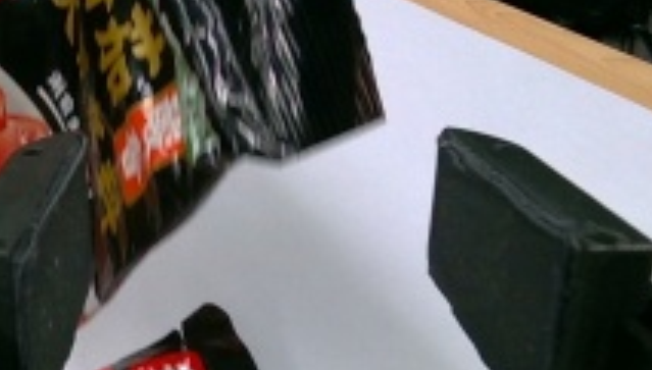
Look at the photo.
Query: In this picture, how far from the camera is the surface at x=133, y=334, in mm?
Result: Depth: 310 millimetres.
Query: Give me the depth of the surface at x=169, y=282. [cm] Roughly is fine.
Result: Around 33 centimetres.
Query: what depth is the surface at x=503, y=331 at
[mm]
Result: Somewhere near 90 millimetres.
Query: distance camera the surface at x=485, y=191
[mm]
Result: The surface at x=485, y=191 sits about 91 millimetres away.
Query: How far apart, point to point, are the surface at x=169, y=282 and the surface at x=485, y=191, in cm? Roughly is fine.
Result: Straight line: 27 centimetres.
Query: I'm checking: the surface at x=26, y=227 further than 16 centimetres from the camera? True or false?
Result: false
